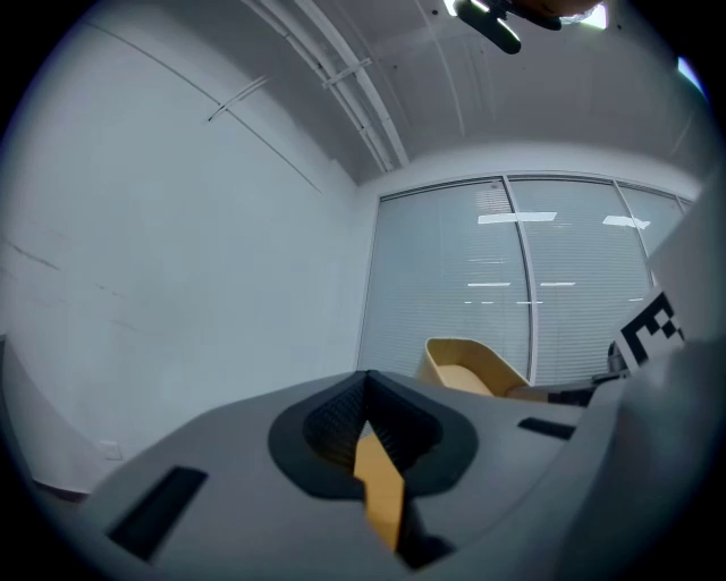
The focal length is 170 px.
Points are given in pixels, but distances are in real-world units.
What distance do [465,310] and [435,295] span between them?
8.09 inches

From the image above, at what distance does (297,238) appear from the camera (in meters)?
1.012

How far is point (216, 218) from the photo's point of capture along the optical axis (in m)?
0.601

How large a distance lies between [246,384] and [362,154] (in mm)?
2381

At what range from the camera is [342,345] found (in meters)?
1.192

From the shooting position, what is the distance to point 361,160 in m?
1.684

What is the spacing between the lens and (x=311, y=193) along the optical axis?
1.096 meters

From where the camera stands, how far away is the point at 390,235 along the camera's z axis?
4.252 ft

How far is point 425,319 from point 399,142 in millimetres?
1462

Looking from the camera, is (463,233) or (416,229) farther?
(416,229)

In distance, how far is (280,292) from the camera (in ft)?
2.992

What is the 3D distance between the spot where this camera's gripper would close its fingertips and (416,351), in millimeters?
980

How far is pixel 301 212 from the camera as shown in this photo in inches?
40.41

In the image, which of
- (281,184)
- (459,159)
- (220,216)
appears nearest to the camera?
(220,216)

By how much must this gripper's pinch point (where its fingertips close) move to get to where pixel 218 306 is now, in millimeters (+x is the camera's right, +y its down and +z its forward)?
(-658, 21, 518)

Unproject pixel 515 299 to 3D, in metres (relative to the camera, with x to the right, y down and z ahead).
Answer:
(0.866, 0.050, 0.791)

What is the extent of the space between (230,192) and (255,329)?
703 mm

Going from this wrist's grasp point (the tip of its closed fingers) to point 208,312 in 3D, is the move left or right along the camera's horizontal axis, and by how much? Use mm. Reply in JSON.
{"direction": "left", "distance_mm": 682}

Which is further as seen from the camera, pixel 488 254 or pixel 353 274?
pixel 353 274

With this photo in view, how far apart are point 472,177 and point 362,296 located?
49.47 inches

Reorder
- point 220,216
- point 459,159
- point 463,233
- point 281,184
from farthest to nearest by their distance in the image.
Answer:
1. point 459,159
2. point 463,233
3. point 281,184
4. point 220,216

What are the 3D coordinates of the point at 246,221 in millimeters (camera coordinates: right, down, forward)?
(-592, -346, 731)

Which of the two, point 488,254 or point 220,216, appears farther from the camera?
point 488,254

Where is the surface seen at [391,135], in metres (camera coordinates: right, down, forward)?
(0.230, -1.281, 1.120)

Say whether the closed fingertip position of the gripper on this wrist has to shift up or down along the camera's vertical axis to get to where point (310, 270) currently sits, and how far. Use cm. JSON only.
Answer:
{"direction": "up", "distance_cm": 18.3}

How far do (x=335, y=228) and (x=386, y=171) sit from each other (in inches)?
32.57

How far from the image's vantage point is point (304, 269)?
105.9cm
